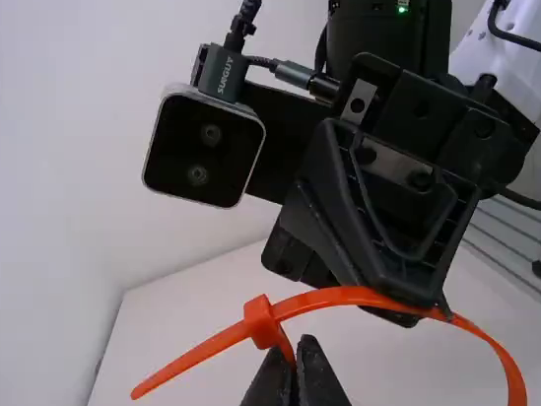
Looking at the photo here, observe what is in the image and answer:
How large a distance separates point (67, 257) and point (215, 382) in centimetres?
41.2

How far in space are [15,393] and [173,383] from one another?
201 millimetres

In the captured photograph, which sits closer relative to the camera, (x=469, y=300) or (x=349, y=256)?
(x=349, y=256)

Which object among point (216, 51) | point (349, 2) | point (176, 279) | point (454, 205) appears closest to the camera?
point (454, 205)

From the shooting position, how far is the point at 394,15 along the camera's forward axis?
0.21 m

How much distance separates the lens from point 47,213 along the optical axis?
0.77 meters

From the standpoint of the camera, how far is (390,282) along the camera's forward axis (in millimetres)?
83

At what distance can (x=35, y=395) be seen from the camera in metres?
0.54

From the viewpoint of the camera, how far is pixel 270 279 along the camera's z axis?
760mm

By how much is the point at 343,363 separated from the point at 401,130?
433 millimetres

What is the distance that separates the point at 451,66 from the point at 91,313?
75.7 cm

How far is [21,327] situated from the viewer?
0.57 m

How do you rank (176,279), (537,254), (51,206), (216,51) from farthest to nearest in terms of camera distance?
(176,279), (51,206), (537,254), (216,51)

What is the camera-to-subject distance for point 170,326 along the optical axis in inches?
28.58

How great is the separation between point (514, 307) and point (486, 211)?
0.699 feet

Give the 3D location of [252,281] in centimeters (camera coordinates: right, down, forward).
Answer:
(-3.5, 15.8, 77.4)

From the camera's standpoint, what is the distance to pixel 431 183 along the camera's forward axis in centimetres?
13.5

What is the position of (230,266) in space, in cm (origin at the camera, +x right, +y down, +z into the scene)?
(-9.0, 14.3, 86.6)

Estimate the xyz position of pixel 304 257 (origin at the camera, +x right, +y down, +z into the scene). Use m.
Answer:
(0.015, 0.024, 0.165)

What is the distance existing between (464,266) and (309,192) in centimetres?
55.4

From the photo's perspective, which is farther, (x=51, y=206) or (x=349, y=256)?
(x=51, y=206)

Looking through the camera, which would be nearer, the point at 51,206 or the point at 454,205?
the point at 454,205

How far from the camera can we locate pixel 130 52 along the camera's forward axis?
753 mm
